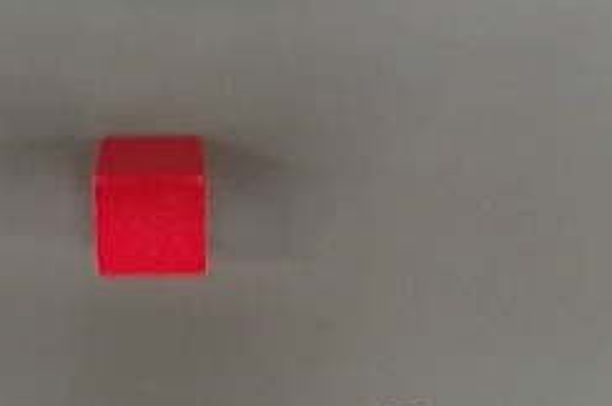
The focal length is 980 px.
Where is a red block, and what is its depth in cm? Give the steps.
Pixel: (146, 174)
Endpoints: (150, 136), (150, 274)
Apparent size = 274 - 136 = 138 px
True size ≈ 6.4 cm
Distance from the camera = focal length × true size / apparent size = 980 × 6.4 / 138 = 45.4 cm
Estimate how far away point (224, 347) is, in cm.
50.2
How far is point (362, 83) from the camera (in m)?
0.461
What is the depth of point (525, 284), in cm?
49.0
